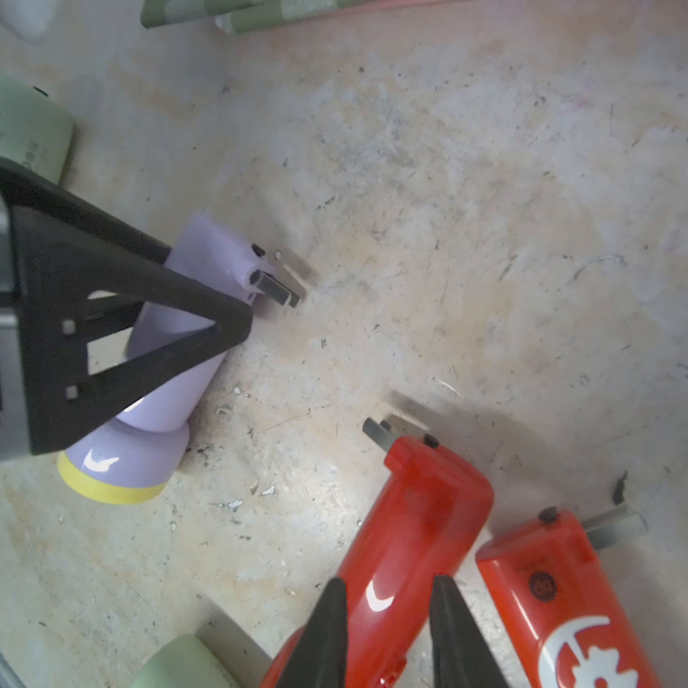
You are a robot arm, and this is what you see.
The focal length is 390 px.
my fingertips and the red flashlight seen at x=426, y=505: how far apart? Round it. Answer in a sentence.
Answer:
I estimate 3 centimeters.
